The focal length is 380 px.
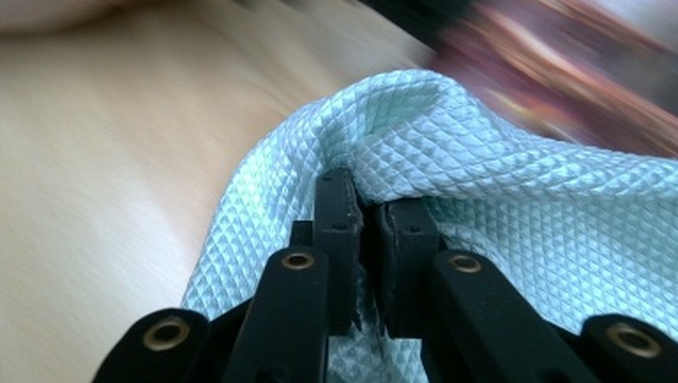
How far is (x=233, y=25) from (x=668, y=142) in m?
0.163

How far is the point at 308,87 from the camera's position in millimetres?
140

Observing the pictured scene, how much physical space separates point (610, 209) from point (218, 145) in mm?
117

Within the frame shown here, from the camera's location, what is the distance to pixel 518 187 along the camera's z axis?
0.087 meters

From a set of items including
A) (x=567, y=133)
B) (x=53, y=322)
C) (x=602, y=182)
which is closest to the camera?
(x=602, y=182)

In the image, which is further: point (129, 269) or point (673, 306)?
point (129, 269)

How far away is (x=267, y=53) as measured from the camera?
0.476ft

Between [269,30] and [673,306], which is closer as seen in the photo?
[673,306]

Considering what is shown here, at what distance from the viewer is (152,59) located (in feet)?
0.471

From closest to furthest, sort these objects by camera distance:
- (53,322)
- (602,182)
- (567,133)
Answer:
(602,182), (53,322), (567,133)

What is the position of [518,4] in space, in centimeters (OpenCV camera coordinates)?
(7.1, -7.4, 15.4)

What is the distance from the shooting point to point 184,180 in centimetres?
12.8

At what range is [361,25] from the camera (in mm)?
150

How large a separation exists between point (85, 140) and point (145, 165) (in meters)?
0.025

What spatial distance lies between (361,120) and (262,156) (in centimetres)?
2.8

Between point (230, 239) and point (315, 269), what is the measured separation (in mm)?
34

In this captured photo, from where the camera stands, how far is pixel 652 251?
0.097 metres

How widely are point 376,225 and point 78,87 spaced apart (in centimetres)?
12.7

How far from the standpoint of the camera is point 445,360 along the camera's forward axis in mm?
69

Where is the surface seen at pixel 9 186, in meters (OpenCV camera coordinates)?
(-0.112, -0.002, 0.126)

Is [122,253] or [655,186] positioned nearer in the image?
[655,186]

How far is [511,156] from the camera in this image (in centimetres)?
8.6

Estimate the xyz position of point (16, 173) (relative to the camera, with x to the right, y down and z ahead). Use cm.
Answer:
(-11.1, -0.6, 12.7)
